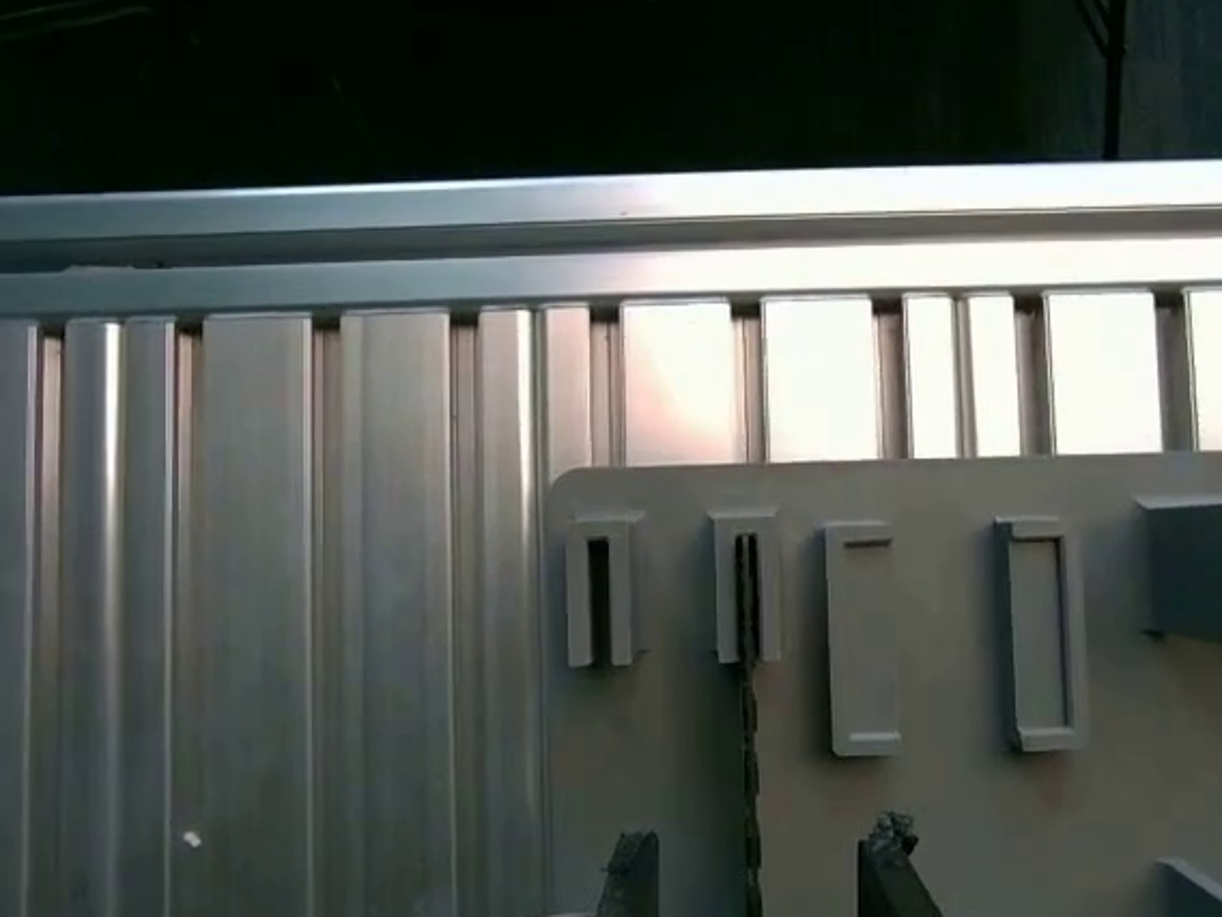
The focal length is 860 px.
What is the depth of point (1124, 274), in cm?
23.8
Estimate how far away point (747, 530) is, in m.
0.210
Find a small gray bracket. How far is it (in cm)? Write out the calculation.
Location: (1040, 588)
Edges: (1036, 518), (1048, 750)
Span in the image = √((1048 - 1036)² + (750 - 518)²) = 232 px
Physical span ≈ 5.9 cm
Depth = focal length · physical span / span in the image = 860 · 5.9 / 232 = 21.9 cm
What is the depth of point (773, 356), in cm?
23.7
